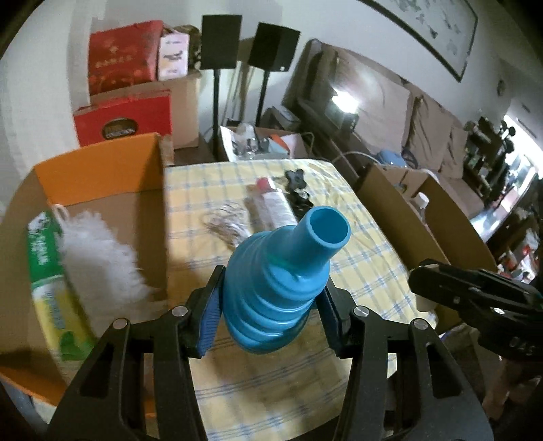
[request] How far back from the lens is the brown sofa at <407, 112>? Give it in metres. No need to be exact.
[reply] 0.97 metres
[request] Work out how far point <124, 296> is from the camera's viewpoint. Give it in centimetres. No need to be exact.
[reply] 13 centimetres
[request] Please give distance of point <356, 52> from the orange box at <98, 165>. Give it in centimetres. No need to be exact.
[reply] 130 centimetres
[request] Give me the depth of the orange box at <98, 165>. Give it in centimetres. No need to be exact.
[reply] 22 centimetres
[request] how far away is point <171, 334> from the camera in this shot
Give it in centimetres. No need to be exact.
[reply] 6 centimetres
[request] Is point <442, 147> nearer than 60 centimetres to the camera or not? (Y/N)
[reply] N
